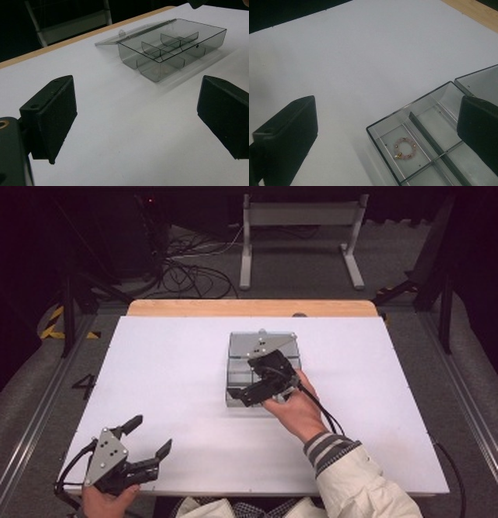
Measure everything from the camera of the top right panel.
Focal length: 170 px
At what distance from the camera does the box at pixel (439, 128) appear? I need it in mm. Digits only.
224

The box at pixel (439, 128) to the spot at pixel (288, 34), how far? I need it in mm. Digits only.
350

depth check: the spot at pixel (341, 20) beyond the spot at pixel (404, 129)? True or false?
true

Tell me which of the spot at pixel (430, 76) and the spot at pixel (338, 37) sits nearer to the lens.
spot at pixel (430, 76)

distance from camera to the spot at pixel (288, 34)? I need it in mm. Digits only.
360

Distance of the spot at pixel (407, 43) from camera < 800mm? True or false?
true

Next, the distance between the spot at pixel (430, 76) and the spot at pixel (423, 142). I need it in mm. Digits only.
115

